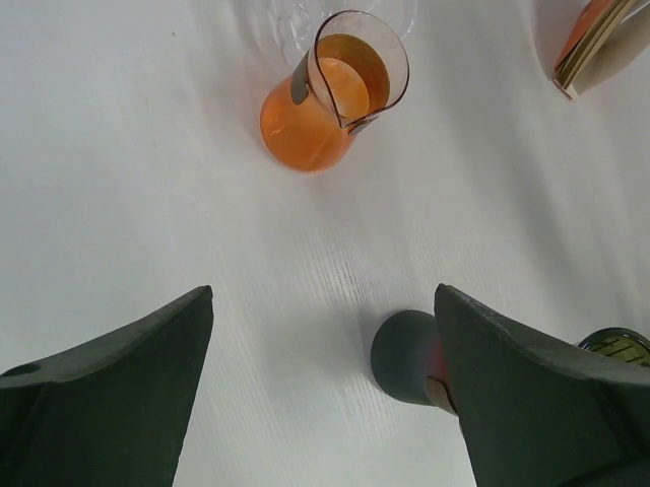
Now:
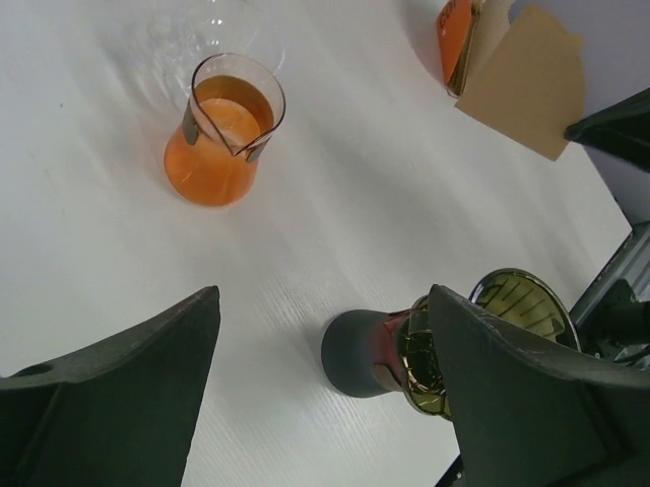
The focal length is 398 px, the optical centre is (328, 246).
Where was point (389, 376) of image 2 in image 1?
[443, 396]
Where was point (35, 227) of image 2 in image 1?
[126, 155]
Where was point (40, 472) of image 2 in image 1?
on the gripper
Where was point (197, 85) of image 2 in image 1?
[320, 41]
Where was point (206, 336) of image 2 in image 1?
on the gripper
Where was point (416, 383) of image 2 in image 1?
hidden
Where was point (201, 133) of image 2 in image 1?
[311, 95]
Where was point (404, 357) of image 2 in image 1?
hidden
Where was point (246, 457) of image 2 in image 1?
[276, 427]
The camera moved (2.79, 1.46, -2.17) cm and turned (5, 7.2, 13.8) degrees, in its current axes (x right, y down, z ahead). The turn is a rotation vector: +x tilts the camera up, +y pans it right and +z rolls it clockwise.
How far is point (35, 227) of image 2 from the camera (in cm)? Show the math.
Same point in image 1: (126, 155)
Lens distortion: small
With the camera's turn undone = (126, 155) rotated by (-5, -7.2, -13.8) degrees = (48, 245)
Shift in y = 245 - 227 = 18 px
Pixels from centre = 245 - 246 = -1 px
Depth = (focal length * move down - pixels from centre * move ahead) / shift = (398 * 1.46 - (-1) * (-2.17)) / 18 = (581.08 - 2.17) / 18 = 578.91 / 18 = 32.2 cm
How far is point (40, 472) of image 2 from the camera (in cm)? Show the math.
Same point in image 1: it moves with the camera, so can't triangulate
Estimated depth ~ 6.1 cm
